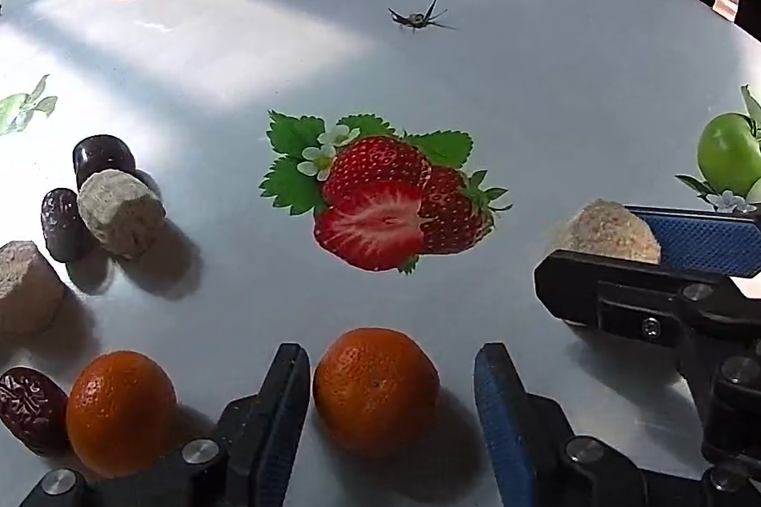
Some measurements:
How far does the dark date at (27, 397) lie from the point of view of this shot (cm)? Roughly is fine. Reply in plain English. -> The distance between the lens and the dark date at (27, 397) is 10 cm.
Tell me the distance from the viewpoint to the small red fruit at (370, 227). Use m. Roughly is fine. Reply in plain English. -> The small red fruit at (370, 227) sits 0.16 m from the camera.
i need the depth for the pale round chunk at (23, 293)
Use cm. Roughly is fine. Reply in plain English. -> The pale round chunk at (23, 293) appears at a camera distance of 12 cm.
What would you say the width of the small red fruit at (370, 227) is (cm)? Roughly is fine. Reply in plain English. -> Side to side, the width of the small red fruit at (370, 227) is about 4 cm.
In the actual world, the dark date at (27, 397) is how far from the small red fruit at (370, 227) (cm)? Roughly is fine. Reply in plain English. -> Taking depth into account, the dark date at (27, 397) and the small red fruit at (370, 227) are 12 cm apart.
